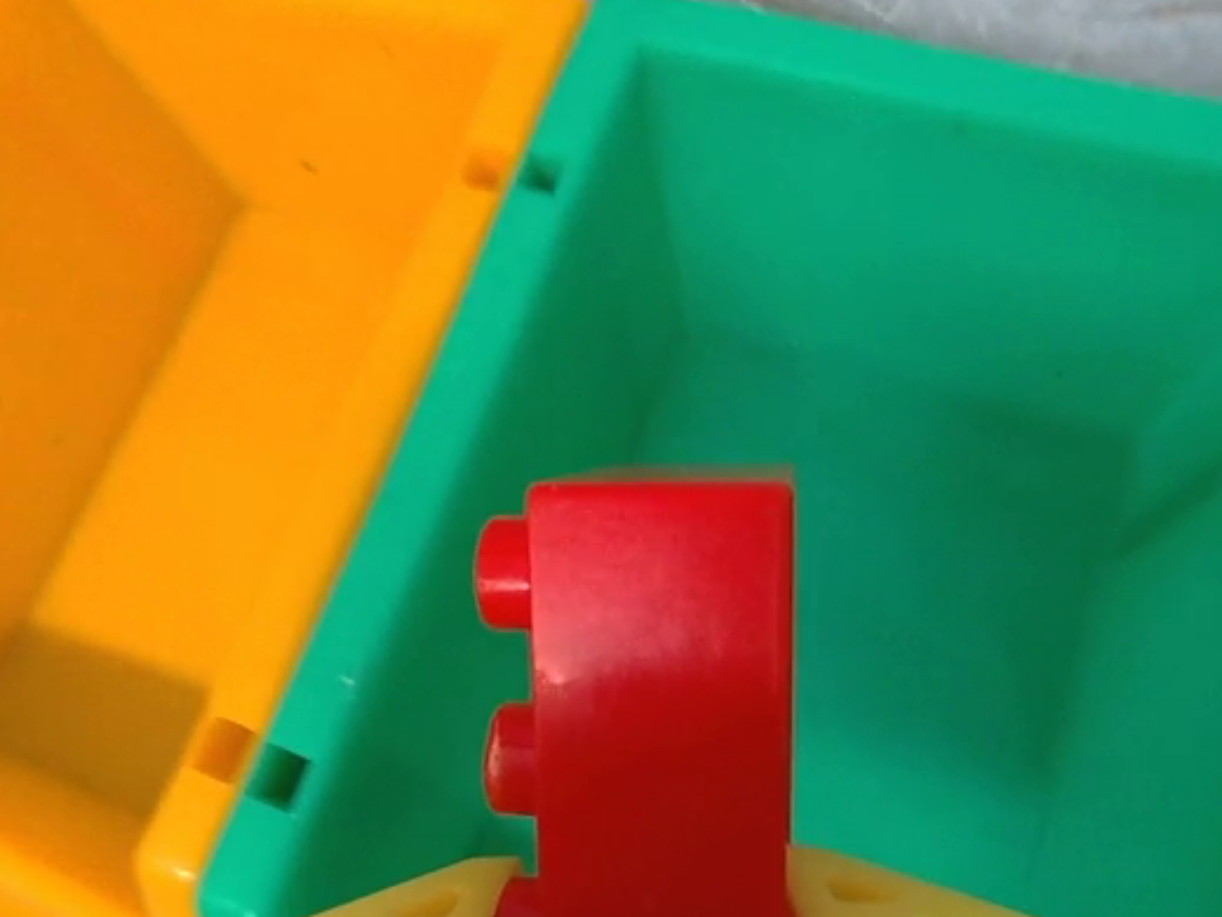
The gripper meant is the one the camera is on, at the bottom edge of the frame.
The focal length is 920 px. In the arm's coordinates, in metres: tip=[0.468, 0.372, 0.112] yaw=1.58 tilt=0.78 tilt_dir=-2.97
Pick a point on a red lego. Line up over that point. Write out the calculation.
Red lego: at (666, 760)
Spot straight below the gripper: (643, 896)
Gap right in the image ≈ 0.007 m
Gap up in the image ≈ 0.010 m
Image right, in the arm's axes = (cos(yaw), sin(yaw)) = (cos(1.58), sin(1.58)) = (-0.009, 1.000)
Image up, in the arm's axes = (-sin(yaw), cos(yaw)) = (-1.000, -0.009)
Move = gap right × image right + gap up × image up = 0.007 × (-0.009, 1.000) + 0.010 × (-1.000, -0.009) = (-0.010, 0.007) m
Target = tip + move = (0.468, 0.372) + (-0.010, 0.007) = (0.458, 0.379) m
Distance to move = √((-0.010)² + 0.007²) = 0.012 m
Lined up already (within 0.02 m)? 0.012 < 0.02, so yes
